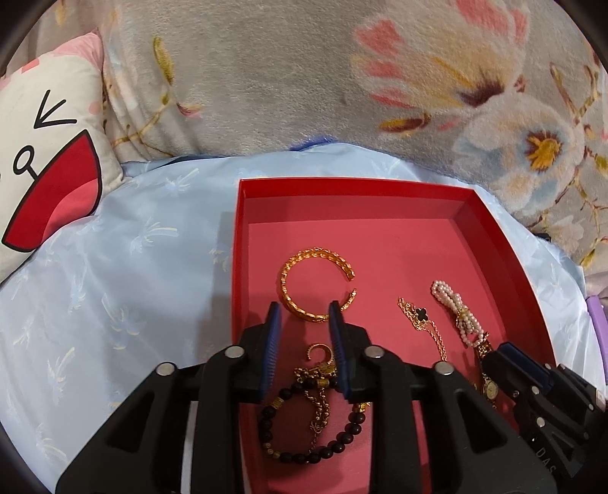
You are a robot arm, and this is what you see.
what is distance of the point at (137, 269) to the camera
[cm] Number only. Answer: 16.6
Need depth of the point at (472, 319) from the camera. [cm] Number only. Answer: 15.2
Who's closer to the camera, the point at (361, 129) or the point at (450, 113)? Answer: point at (450, 113)
